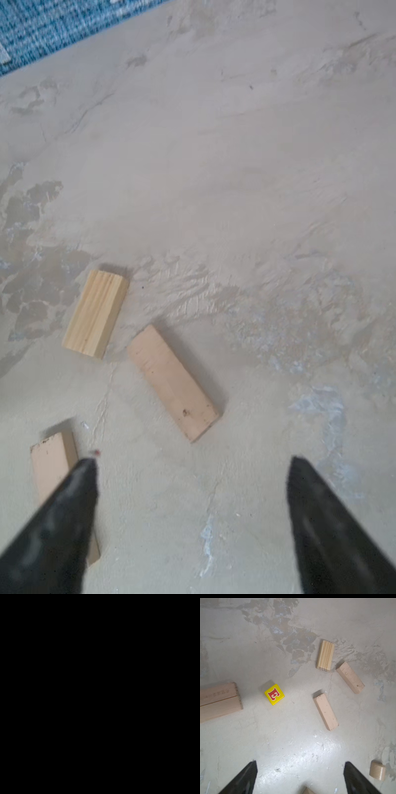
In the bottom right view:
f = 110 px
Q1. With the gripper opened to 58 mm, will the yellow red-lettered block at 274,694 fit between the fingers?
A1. yes

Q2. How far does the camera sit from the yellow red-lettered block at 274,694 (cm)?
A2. approx. 21.2 cm

